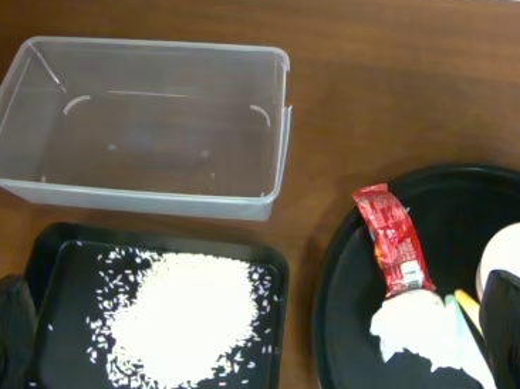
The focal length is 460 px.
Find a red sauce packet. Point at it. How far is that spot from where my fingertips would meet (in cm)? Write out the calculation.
Where the fingertips would meet: at (257, 297), depth: about 9.5 cm
Red sauce packet: at (397, 246), depth: about 48.1 cm
Forward = object depth - fingertip depth = 48.1 - 9.5 = 38.6 cm
Right of the fingertips: about 14.2 cm
Down from the fingertips: about 8.4 cm
Total distance = sqrt(forward^2 + right^2 + down^2) = sqrt(38.6^2 + 14.2^2 + 8.4^2) = 42.0 cm
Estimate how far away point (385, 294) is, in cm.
47.4
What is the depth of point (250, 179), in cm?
55.3
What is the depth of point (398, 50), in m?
0.640
